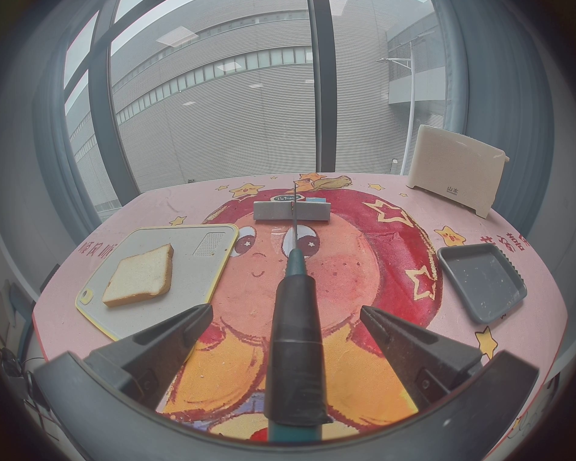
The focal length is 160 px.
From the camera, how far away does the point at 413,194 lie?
0.967 feet

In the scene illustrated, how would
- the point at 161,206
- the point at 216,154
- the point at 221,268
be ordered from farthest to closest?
the point at 216,154, the point at 161,206, the point at 221,268

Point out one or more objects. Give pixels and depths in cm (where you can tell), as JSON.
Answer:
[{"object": "cream toaster", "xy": [454, 167]}, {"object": "small grey holder", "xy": [272, 211], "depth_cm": 22.7}, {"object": "knife", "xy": [295, 336], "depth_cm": 5.9}, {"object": "grey square plate", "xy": [481, 279]}]

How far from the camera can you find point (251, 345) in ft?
0.33

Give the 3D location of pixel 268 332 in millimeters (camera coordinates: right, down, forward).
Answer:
(-15, 80, 109)

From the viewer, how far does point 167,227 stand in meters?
0.23

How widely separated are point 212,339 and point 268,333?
0.05m

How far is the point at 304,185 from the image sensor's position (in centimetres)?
34.4

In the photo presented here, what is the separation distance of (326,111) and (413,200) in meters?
0.49

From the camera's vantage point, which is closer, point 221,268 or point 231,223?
point 221,268

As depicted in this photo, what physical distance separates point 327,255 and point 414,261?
0.11 meters

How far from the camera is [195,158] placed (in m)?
0.80

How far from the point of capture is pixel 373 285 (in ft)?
0.45

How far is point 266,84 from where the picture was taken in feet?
1.87

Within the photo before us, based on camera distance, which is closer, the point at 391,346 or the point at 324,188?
the point at 391,346

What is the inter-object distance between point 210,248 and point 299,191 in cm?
20.9

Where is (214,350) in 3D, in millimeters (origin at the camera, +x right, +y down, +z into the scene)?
(-57, 93, 97)

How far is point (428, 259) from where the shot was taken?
15.2 cm
